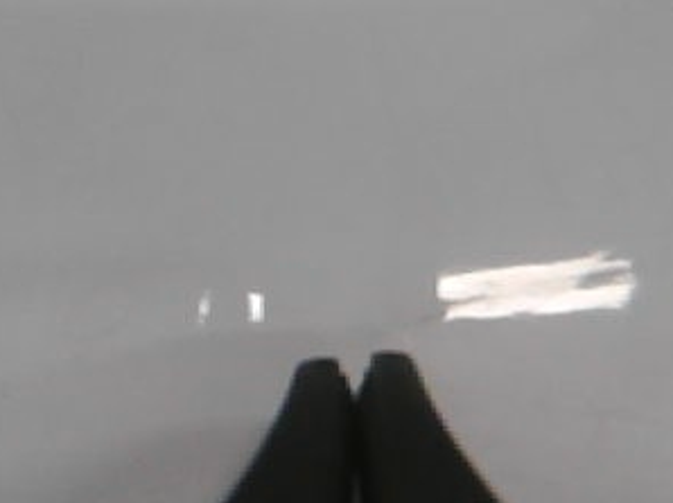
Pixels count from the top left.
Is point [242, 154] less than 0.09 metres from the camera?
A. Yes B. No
B.
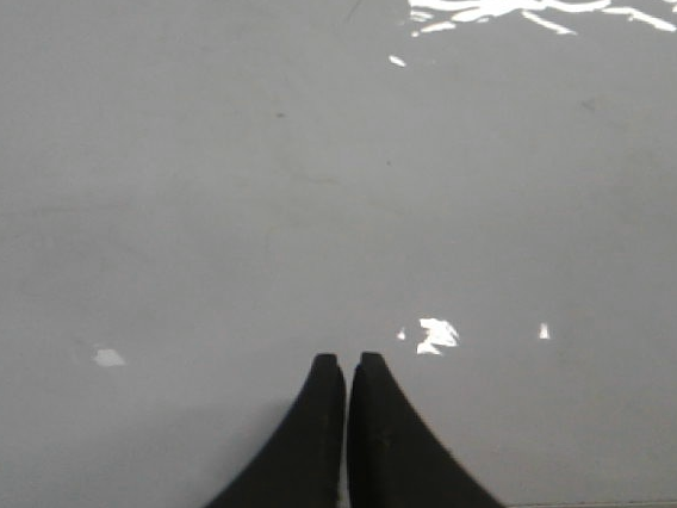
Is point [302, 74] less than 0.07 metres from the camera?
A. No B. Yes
A.
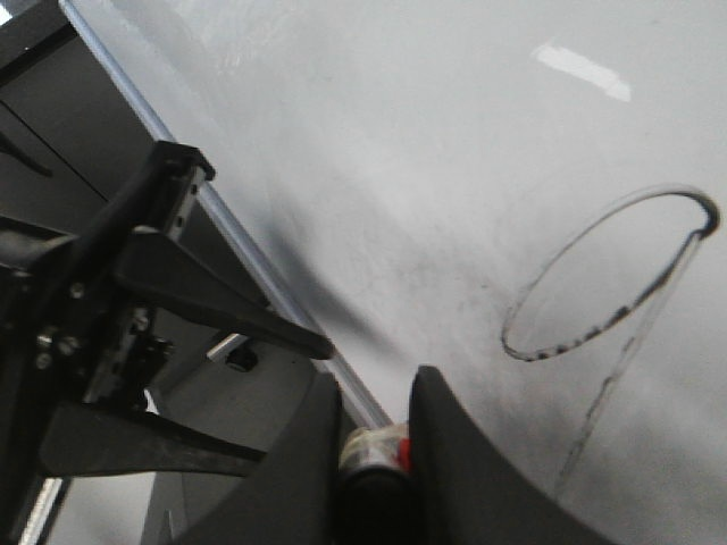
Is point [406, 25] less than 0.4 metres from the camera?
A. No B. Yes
B.
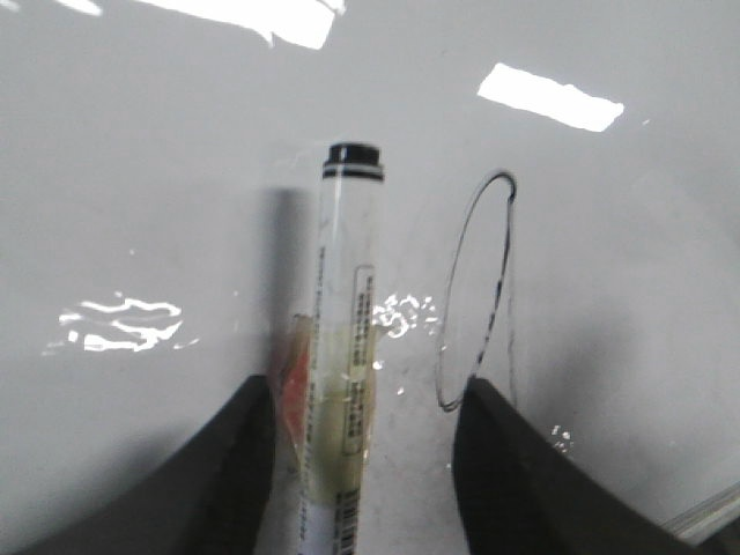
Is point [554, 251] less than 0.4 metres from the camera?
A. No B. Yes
B.
